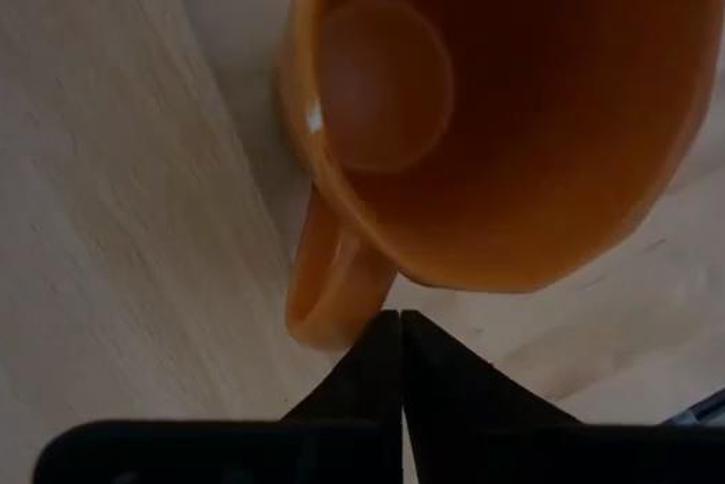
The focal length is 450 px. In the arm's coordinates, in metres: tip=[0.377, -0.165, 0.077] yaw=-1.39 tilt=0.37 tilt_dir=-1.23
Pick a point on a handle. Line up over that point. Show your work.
Handle: at (343, 272)
Spot straight below the gripper: (343, 282)
Gap right in the picture ≈ -0.014 m
Gap up in the picture ≈ 0.018 m
Picture right, in the arm's axes = (cos(yaw), sin(yaw)) = (cos(-1.39), sin(-1.39)) = (0.180, -0.984)
Picture up, in the arm's axes = (-sin(yaw), cos(yaw)) = (0.984, 0.180)
Move = gap right × picture right + gap up × picture up = -0.014 × (0.180, -0.984) + 0.018 × (0.984, 0.180) = (0.015, 0.017) m
Target = tip + move = (0.377, -0.165) + (0.015, 0.017) = (0.392, -0.148) m
Length of the move = √(0.015² + 0.017²) = 0.023 m
Already lined up (within 0.02 m)? 0.023 ≥ 0.02, so no
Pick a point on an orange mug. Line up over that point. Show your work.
Orange mug: at (495, 117)
Spot straight below the gripper: (343, 282)
Gap right in the picture ≈ 0.051 m
Gap up in the picture ≈ 0.051 m
Picture right, in the arm's axes = (cos(yaw), sin(yaw)) = (cos(-1.39), sin(-1.39)) = (0.180, -0.984)
Picture up, in the arm's axes = (-sin(yaw), cos(yaw)) = (0.984, 0.180)
Move = gap right × picture right + gap up × picture up = 0.051 × (0.180, -0.984) + 0.051 × (0.984, 0.180) = (0.059, -0.041) m
Target = tip + move = (0.377, -0.165) + (0.059, -0.041) = (0.436, -0.206) m
Length of the move = √(0.059² + (-0.041)²) = 0.072 m
Already lined up (within 0.02 m)? 0.072 ≥ 0.02, so no
